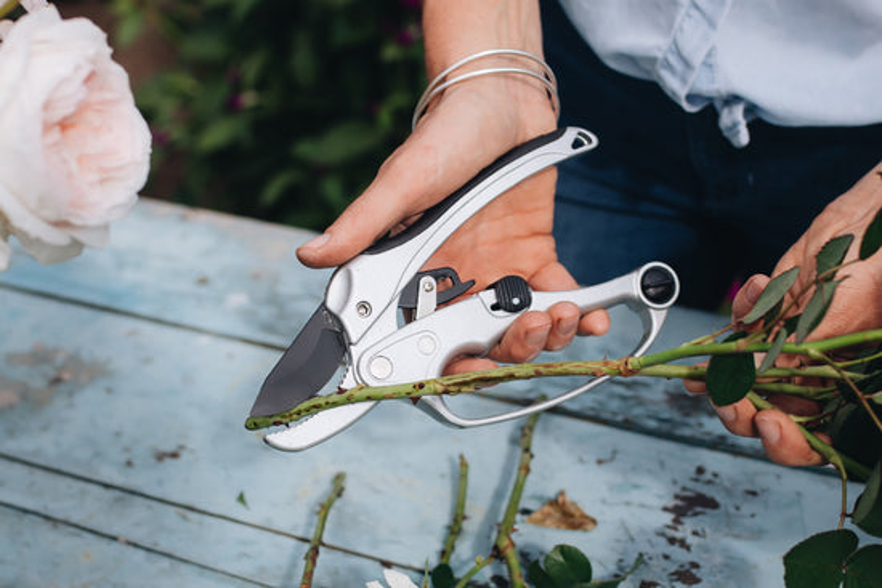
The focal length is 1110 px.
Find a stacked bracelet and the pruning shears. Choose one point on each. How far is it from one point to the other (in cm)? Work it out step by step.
Stacked bracelet: pixel (489, 71), depth: about 55.5 cm
Pruning shears: pixel (436, 311), depth: about 49.3 cm
Gap in the image plane: about 12.2 cm
Depth gap = 55.5 - 49.3 = 6.2 cm
Distance = sqrt(gap in the image plane^2 + depth gap^2) = sqrt(12.2^2 + 6.2^2) = 13.7 cm
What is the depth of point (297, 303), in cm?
63.4
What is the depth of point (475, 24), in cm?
56.7
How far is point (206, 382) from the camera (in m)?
0.59
